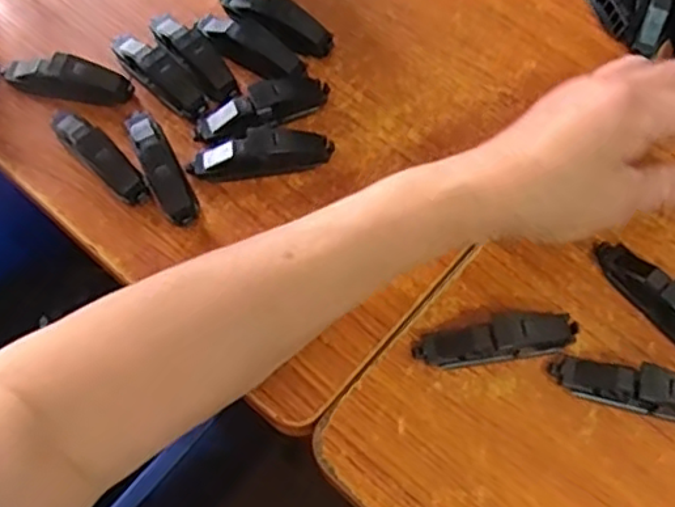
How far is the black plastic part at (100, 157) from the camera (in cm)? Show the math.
Edges: (56, 113), (146, 198)
True span ≈ 6.9 cm
Span in the image = sqrt((146 - 56)^2 + (198 - 113)^2) = 124 px
Focal length ≈ 730 px
Depth = focal length * true span / span in the image = 730 * 6.9 / 124 = 40.6 cm
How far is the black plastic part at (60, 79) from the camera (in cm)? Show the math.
Edges: (3, 70), (134, 89)
True span ≈ 7.8 cm
Span in the image = sqrt((134 - 3)^2 + (89 - 70)^2) = 132 px
Depth = focal length * true span / span in the image = 730 * 7.8 / 132 = 43.1 cm
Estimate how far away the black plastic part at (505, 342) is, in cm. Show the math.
Edges: (412, 350), (577, 325)
True span ≈ 8.3 cm
Span in the image = sqrt((577 - 412)^2 + (350 - 325)^2) = 167 px
Depth = focal length * true span / span in the image = 730 * 8.3 / 167 = 36.3 cm
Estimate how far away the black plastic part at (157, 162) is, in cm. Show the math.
Edges: (135, 112), (186, 225)
True span ≈ 6.9 cm
Span in the image = sqrt((186 - 135)^2 + (225 - 112)^2) = 124 px
Depth = focal length * true span / span in the image = 730 * 6.9 / 124 = 40.6 cm
